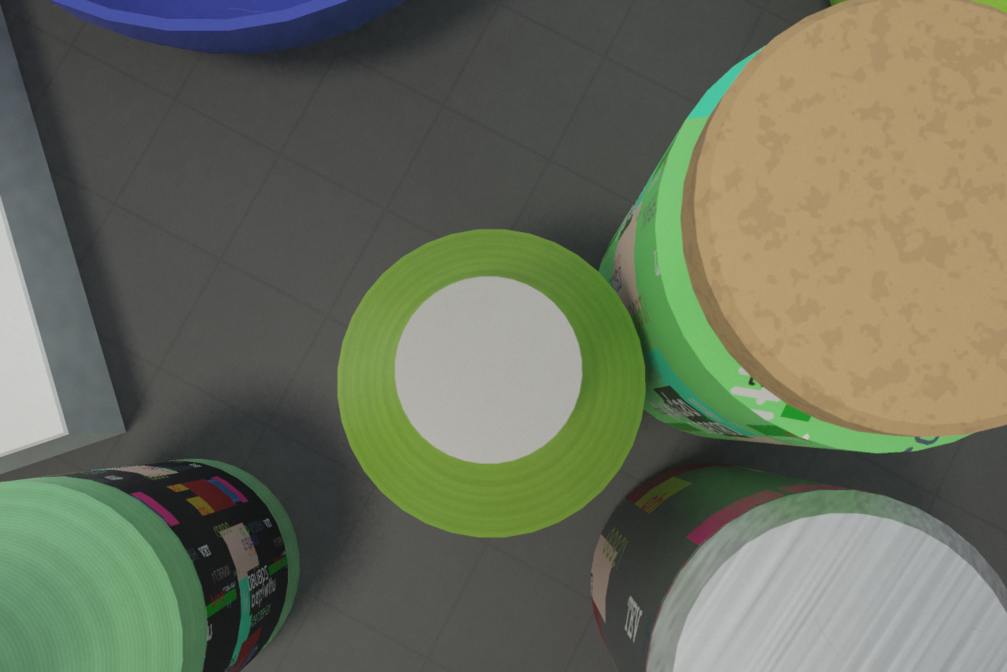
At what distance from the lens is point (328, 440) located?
0.271m

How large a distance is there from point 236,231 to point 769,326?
192 millimetres

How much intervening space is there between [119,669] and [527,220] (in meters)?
0.174

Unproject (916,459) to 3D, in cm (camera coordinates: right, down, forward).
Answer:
(13.0, 3.9, 27.1)

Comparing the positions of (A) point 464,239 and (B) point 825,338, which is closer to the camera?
(B) point 825,338

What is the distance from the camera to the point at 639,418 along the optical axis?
0.582 feet

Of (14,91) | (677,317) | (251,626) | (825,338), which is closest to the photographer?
(825,338)

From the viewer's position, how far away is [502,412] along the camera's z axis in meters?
0.137

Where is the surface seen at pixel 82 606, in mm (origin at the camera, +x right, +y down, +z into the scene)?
(-77, 49, 157)

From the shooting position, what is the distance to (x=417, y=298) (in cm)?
16.4

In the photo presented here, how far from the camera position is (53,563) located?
158mm

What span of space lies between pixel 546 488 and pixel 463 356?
40 millimetres

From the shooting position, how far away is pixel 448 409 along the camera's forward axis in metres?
0.137

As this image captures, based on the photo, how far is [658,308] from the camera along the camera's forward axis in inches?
6.68

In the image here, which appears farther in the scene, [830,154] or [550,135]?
[550,135]

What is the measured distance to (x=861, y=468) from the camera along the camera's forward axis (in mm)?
271

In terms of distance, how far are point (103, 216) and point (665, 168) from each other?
0.649ft
